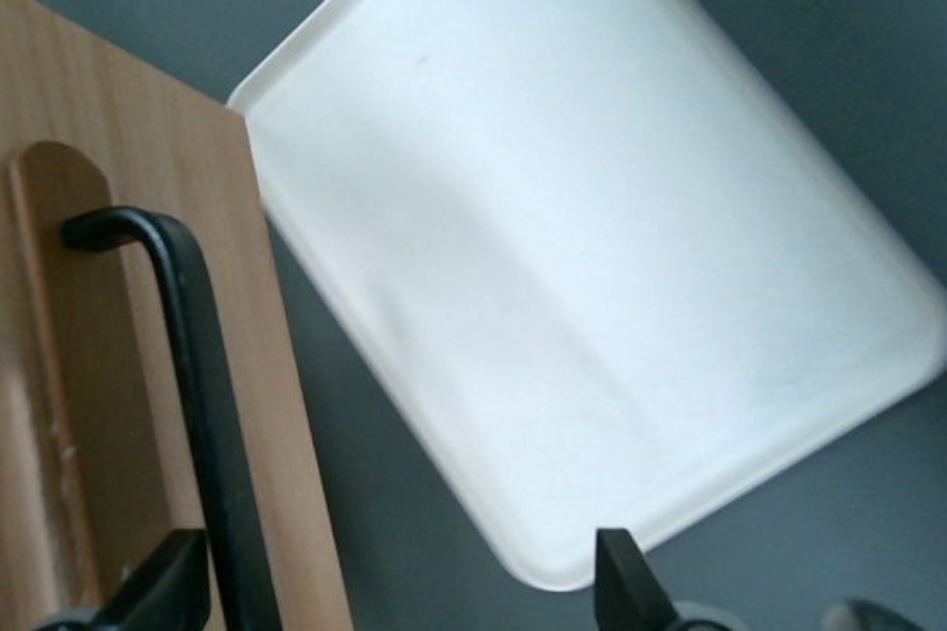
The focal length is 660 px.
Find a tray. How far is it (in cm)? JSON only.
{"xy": [599, 246], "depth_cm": 38.2}
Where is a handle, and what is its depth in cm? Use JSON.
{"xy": [205, 418], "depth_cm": 15.0}
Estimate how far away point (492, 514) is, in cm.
40.5
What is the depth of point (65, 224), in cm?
16.1
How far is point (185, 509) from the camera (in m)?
0.174
